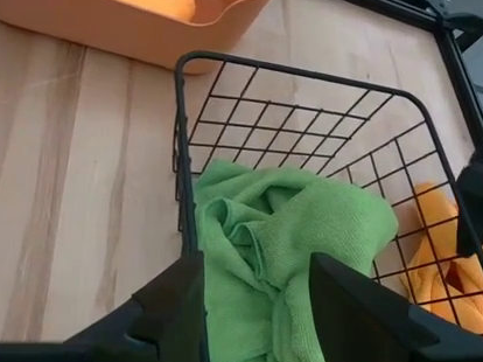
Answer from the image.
Q1. If air were blown at the orange bin located at (75, 14) from the photo's middle outward, which way would the orange bin located at (75, 14) be pushed, left or right?
[A] left
[B] right
A1. [A]

Q2. Suppose the arm on whichever side of the frame is closer handles the orange towel located at (476, 312). Is that the right-side arm?
[A] no
[B] yes
A2. [B]

